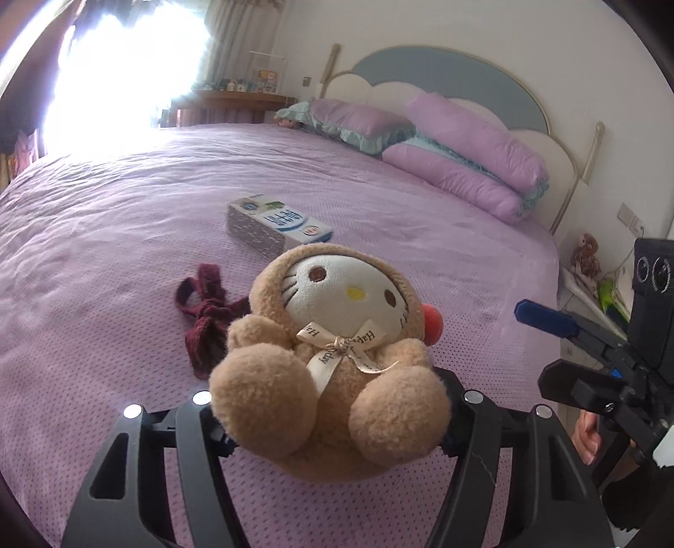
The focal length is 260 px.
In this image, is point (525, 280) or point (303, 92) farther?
point (303, 92)

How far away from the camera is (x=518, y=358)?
230 mm

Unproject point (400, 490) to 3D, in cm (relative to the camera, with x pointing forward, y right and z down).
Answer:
(10.8, 3.5, 11.8)

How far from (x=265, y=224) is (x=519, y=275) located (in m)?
0.484

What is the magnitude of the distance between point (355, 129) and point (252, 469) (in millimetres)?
1251

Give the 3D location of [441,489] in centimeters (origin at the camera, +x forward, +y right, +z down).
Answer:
(11.0, 6.2, 12.6)

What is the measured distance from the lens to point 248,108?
1680 millimetres

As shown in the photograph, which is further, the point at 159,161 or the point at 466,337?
the point at 159,161

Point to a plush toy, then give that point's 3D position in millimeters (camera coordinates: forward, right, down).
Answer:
[333,354], at (89, -2, 26)

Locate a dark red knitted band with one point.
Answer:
(204, 314)

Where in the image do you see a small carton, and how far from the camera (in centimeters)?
(278, 230), 22.5 centimeters

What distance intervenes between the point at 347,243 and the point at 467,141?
74.3 cm

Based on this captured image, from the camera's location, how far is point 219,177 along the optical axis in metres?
0.416

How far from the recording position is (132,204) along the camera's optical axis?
26.6cm

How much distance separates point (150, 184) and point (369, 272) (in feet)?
1.397

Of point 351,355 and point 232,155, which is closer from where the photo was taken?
point 351,355

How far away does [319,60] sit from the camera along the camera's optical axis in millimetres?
1480

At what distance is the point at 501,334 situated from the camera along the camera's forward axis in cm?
25.7

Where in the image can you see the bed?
(105,236)

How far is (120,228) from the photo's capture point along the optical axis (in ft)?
0.716

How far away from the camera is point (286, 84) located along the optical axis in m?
1.796
